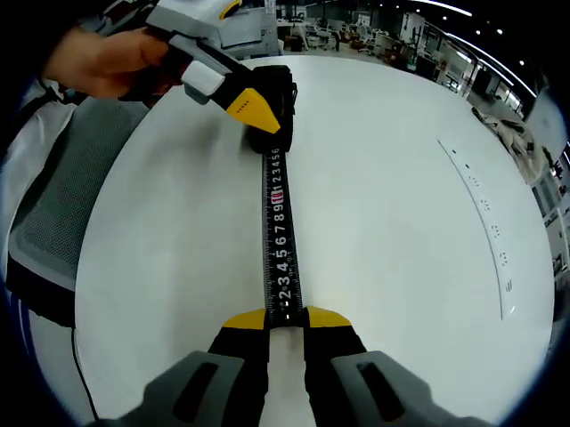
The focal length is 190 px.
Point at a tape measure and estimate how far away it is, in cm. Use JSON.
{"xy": [283, 302], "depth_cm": 11.2}
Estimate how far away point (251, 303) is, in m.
0.130
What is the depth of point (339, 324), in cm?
8.2
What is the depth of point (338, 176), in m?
0.182
